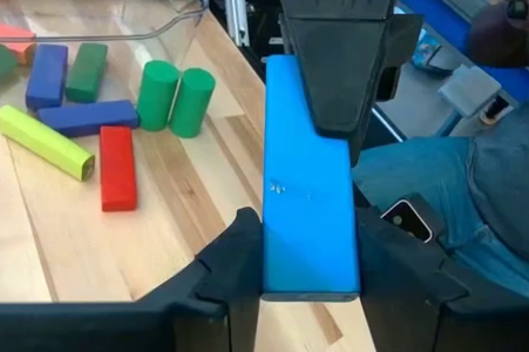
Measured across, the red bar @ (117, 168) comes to 2.5 cm.
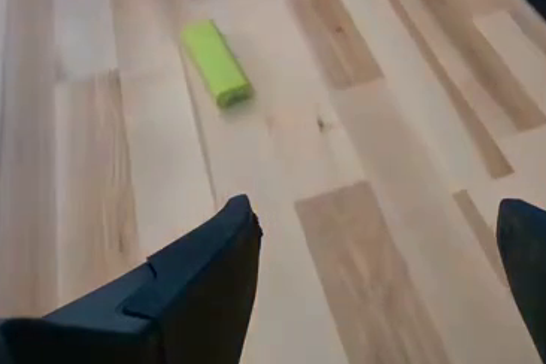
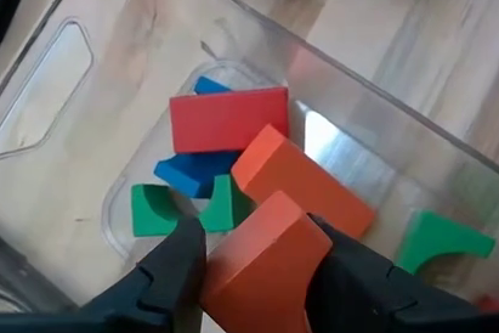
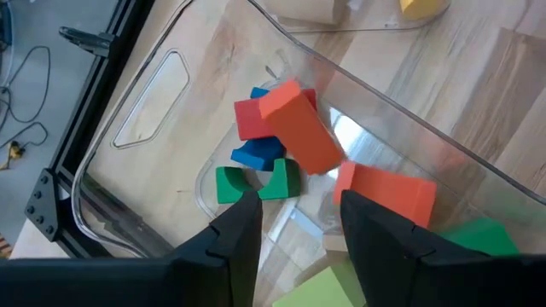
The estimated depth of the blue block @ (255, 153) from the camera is 21.4 cm.
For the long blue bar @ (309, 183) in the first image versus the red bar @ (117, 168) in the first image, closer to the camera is the long blue bar.
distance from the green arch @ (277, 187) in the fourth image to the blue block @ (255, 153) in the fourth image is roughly 3.1 cm
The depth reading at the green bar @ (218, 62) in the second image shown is 33.0 cm.
